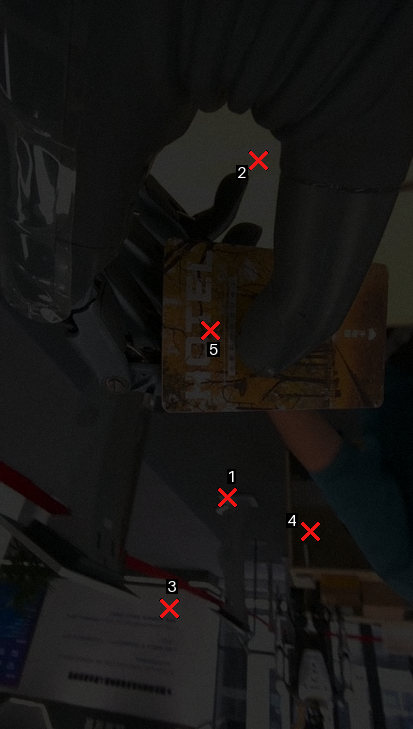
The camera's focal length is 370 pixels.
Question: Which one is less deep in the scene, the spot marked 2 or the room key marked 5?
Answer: the room key marked 5

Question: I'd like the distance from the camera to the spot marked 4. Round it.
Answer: ~2.3 metres

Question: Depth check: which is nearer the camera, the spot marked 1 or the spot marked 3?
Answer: the spot marked 1

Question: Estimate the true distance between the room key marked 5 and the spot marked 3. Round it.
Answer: ~7.1 metres

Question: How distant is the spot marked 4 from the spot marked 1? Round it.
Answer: ~1.3 metres

